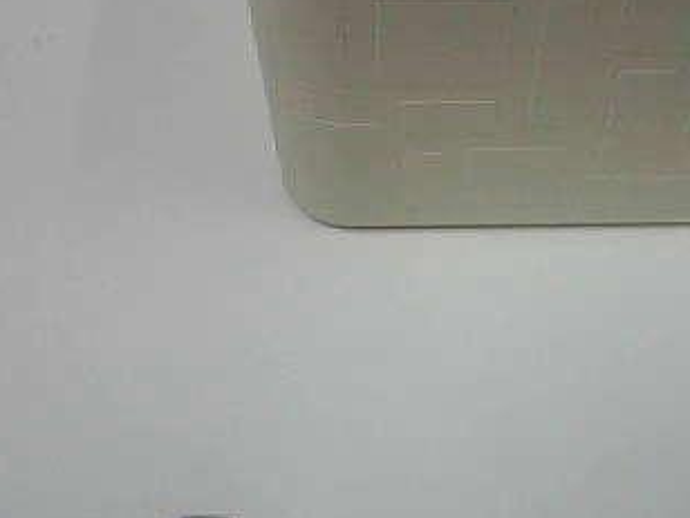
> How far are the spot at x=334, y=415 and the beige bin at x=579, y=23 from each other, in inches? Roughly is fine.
6 inches
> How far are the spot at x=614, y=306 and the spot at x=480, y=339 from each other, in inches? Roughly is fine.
2 inches
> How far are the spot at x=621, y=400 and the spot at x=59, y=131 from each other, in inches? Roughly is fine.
10 inches
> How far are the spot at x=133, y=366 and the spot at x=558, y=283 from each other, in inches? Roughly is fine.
6 inches
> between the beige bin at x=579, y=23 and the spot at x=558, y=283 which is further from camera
the spot at x=558, y=283
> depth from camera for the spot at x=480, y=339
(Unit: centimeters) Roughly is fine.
40 centimeters
